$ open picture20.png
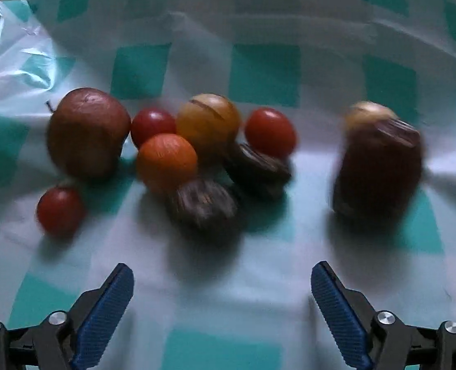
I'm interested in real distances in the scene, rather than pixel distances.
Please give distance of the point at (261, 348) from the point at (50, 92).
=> Approximately 26.6 centimeters
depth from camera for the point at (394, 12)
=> Approximately 15.7 centimeters
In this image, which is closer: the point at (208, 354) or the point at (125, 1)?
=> The point at (208, 354)
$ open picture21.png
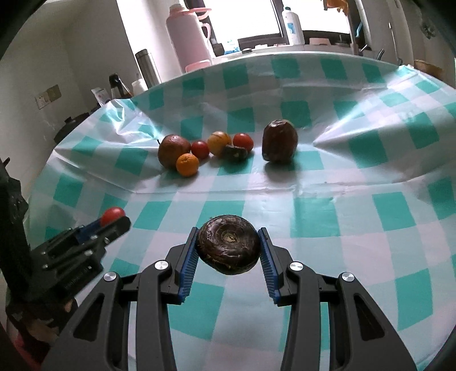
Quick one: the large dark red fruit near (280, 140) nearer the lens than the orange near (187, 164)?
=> Yes
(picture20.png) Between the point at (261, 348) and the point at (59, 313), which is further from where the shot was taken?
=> The point at (261, 348)
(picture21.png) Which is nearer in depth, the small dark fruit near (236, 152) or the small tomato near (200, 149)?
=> The small dark fruit
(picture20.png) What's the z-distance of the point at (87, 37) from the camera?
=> Approximately 20.9 centimeters
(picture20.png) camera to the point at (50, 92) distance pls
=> Approximately 18.8 centimeters
